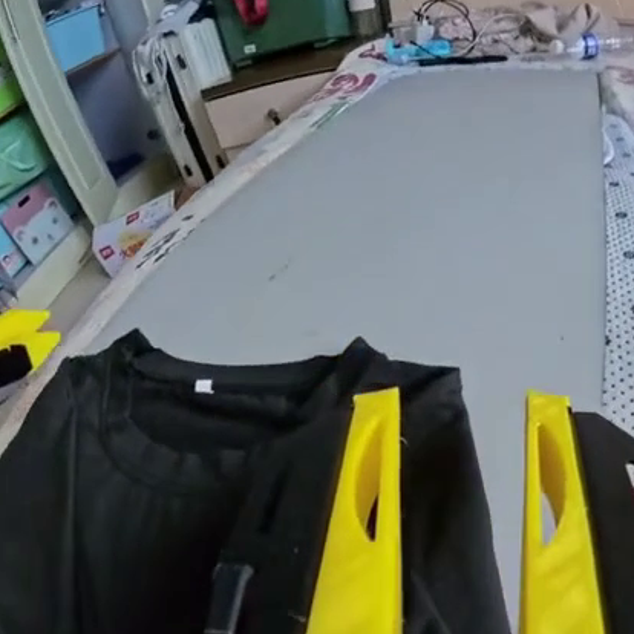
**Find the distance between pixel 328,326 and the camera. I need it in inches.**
About 13.3 inches.

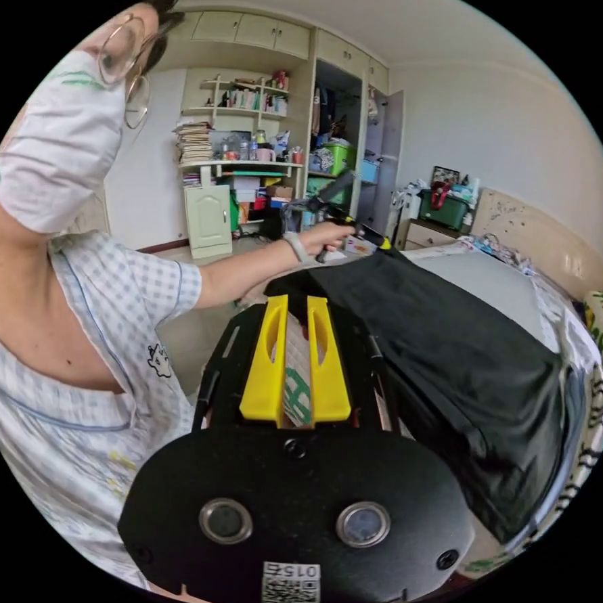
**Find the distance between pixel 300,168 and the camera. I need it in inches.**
About 74.9 inches.

